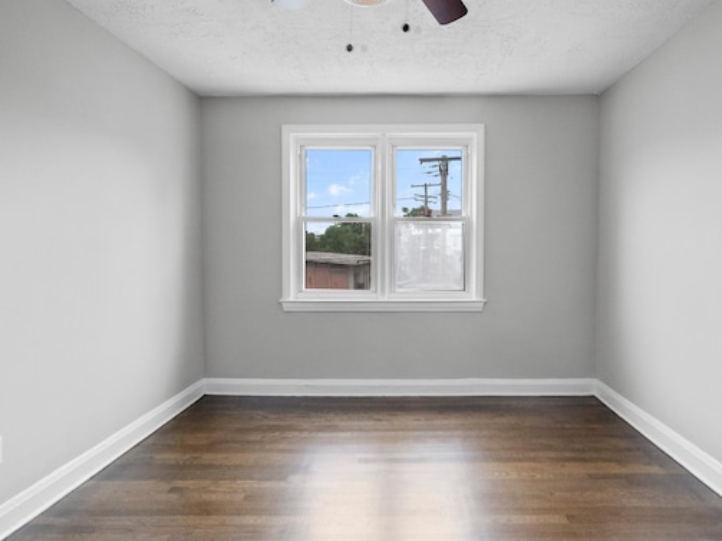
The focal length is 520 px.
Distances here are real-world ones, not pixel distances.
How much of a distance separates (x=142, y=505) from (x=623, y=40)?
3.63 m

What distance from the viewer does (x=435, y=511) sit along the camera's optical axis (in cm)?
237

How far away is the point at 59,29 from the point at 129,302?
1.54 m

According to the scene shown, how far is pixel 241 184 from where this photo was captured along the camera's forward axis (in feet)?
14.3

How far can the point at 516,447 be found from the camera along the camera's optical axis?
313 cm

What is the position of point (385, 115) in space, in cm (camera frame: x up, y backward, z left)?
(126, -422, -20)

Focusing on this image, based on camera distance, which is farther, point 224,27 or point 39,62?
point 224,27

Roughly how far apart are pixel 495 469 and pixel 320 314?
201cm

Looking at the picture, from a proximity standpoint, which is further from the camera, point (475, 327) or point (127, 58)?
point (475, 327)

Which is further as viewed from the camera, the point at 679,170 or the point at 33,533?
the point at 679,170

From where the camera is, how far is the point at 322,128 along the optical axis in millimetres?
4275

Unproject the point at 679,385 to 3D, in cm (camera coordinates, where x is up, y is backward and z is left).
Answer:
(-66, -288, -184)

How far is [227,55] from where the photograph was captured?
3.43 meters

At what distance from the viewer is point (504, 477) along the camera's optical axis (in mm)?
2711

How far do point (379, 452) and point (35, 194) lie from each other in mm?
2224

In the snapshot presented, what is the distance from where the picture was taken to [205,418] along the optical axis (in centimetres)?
383

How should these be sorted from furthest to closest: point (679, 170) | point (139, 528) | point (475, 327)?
point (475, 327) → point (679, 170) → point (139, 528)

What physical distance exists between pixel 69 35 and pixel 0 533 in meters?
2.34

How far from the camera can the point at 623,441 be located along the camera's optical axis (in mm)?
3173

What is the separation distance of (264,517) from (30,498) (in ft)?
3.49

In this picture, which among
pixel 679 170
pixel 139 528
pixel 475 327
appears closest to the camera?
pixel 139 528

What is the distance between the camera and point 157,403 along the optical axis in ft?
12.1

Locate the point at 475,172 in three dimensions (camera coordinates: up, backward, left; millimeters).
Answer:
(800, -4207, -944)
